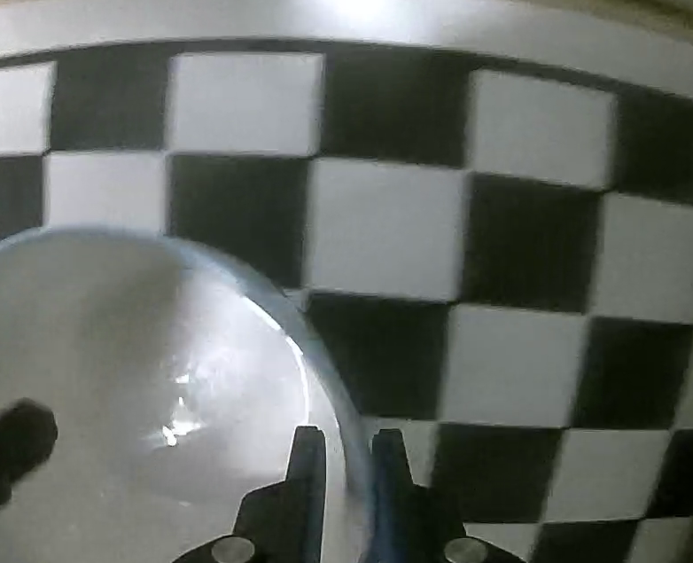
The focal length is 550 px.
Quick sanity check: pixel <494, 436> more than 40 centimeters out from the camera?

no

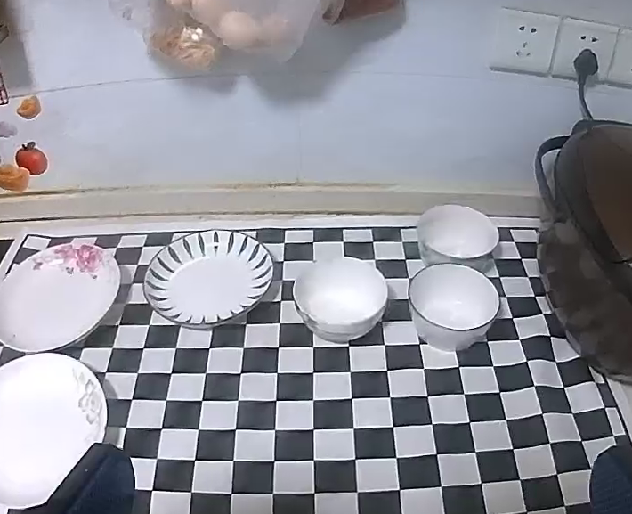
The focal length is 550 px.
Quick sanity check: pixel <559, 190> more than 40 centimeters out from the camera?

yes

